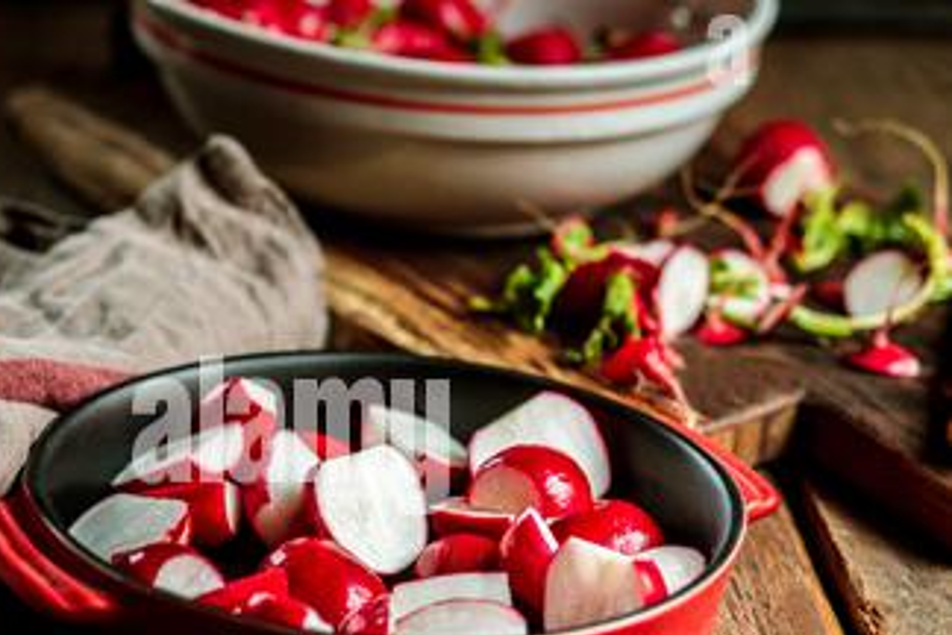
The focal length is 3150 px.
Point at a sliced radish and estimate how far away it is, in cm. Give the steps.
Location: (550, 433)
Edges: (486, 424), (606, 445)
Size in the image = √((606 - 486)² + (445 - 424)²) = 122 px
Actual size ≈ 3.2 cm
Distance from the camera = focal length × actual size / size in the image = 3150 × 3.2 / 122 = 82.6 cm
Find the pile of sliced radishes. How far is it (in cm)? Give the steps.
Location: (389, 521)
Edges: (89, 510), (700, 557)
Size in the image = √((700 - 89)² + (557 - 510)²) = 613 px
Actual size ≈ 15.0 cm
Distance from the camera = focal length × actual size / size in the image = 3150 × 15.0 / 613 = 77.1 cm
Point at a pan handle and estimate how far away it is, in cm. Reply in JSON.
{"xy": [39, 571], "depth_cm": 73.7}
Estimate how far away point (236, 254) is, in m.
0.933
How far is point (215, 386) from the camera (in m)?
0.817
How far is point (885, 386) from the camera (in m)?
0.928
